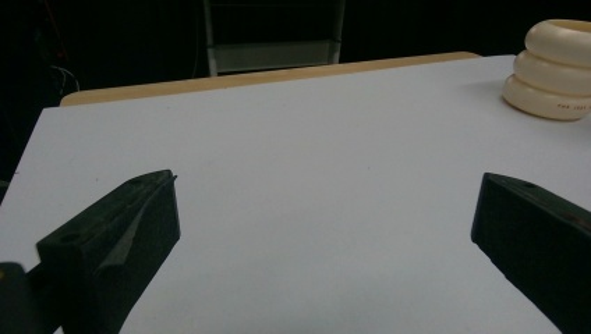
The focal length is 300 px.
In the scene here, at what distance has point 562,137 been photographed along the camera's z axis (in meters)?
0.35

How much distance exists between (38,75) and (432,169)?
140.3 centimetres

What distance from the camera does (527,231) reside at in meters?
0.07

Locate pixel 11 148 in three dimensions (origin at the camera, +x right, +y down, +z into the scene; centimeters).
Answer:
(-96.8, -6.6, 102.2)

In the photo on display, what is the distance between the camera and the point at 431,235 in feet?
0.71

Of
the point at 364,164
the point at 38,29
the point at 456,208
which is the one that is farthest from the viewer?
the point at 38,29

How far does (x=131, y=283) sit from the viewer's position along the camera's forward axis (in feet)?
0.21

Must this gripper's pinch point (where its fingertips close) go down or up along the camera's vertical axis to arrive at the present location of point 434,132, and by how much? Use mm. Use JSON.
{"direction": "up", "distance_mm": 46}

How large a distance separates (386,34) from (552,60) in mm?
1435

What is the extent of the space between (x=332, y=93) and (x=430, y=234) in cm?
24.8

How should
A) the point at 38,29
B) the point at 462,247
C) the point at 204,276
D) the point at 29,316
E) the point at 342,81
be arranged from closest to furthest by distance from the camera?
1. the point at 29,316
2. the point at 204,276
3. the point at 462,247
4. the point at 342,81
5. the point at 38,29

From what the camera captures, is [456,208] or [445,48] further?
[445,48]

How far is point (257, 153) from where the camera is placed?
0.944 ft

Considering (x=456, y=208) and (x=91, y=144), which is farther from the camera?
(x=91, y=144)

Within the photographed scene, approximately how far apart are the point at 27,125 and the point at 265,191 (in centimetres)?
125.6

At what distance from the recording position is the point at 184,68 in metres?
1.70

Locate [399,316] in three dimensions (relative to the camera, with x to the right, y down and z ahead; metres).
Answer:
(0.058, 0.084, 0.169)

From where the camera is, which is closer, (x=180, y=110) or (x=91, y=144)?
(x=91, y=144)

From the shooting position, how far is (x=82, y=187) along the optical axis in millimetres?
238

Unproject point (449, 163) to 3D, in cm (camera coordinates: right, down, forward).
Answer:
(14.8, -0.4, 29.1)

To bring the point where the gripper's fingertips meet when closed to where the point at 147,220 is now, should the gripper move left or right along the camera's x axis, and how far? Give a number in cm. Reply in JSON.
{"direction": "left", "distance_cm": 4.4}

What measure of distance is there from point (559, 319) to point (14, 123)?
4.606ft

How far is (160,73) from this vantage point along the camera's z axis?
4.868ft

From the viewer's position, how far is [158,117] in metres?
0.33

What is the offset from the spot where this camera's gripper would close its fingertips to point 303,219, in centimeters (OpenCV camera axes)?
(-0.4, 3.1, 11.1)

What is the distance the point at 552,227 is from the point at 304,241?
6.07 inches

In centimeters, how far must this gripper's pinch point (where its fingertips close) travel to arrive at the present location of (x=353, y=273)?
10.0
